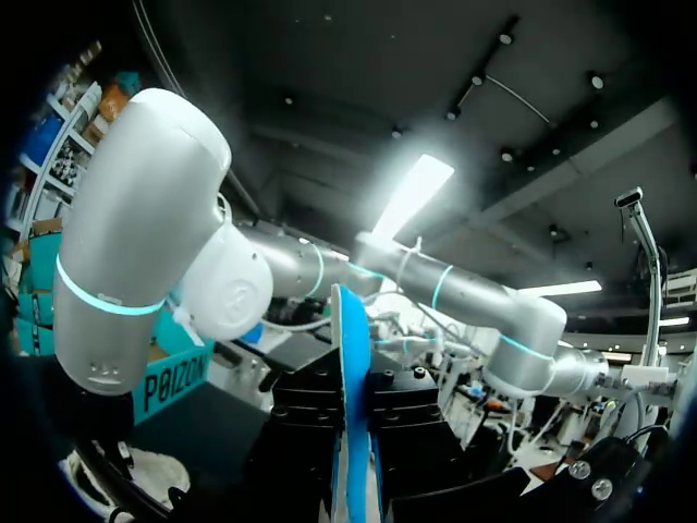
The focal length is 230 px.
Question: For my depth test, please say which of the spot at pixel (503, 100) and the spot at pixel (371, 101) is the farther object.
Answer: The spot at pixel (371, 101)

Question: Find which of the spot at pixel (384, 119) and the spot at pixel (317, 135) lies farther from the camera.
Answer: The spot at pixel (317, 135)

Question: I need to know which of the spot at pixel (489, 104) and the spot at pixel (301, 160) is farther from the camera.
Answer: The spot at pixel (301, 160)

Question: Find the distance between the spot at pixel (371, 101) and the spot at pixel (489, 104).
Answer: About 1.0 m

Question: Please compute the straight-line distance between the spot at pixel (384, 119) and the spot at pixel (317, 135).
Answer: About 0.9 m

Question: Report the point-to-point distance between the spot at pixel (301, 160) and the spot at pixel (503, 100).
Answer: About 2.7 m

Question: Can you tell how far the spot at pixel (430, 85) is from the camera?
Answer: About 1.3 m

